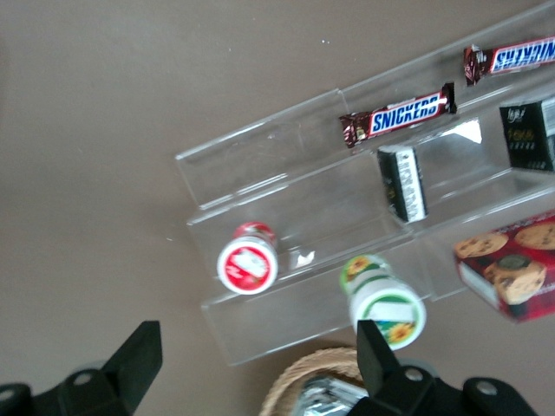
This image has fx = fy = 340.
(1) To reach the sunflower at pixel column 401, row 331, does the cookie box at pixel column 506, row 263 need to go left or right, judging by the image?
Solution: left
(2) From the sunflower, is the cookie box at pixel column 506, row 263 down or up in the frame?
Solution: up
(3) If the gripper travels 0.2 m the way it's pointing, do its fingertips pass the point level with the cookie box at pixel column 506, row 263?
Solution: yes
